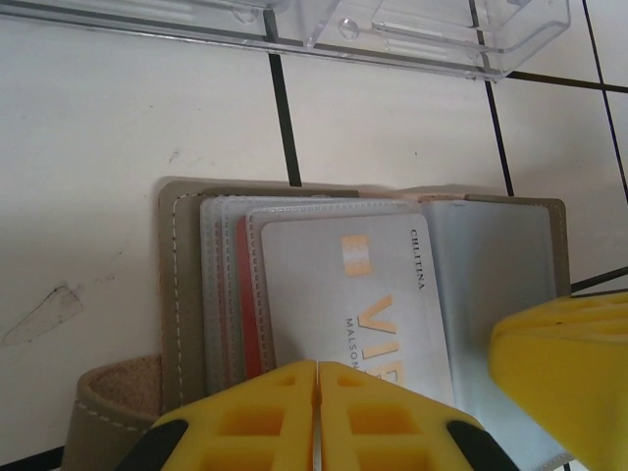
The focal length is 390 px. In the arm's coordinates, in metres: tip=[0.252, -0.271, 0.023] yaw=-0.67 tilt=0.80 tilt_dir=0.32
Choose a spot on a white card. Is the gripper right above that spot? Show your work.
White card: at (353, 294)
Spot straight below the gripper: (291, 370)
Gap right in the image ≈ 0.013 m
Gap up in the image ≈ 0.021 m
Image right, in the arm's axes = (cos(yaw), sin(yaw)) = (cos(-0.67), sin(-0.67)) = (0.784, -0.621)
Image up, in the arm's axes = (-sin(yaw), cos(yaw)) = (0.621, 0.784)
Move = gap right * image right + gap up * image up = 0.013 * (0.784, -0.621) + 0.021 * (0.621, 0.784) = (0.023, 0.008) m
New position = tip + move = (0.252, -0.271) + (0.023, 0.008) = (0.275, -0.263) m
Distance to move = sqrt(0.023^2 + 0.008^2) = 0.024 m
Lined up (within 0.02 m)? 0.024 >= 0.02, so no
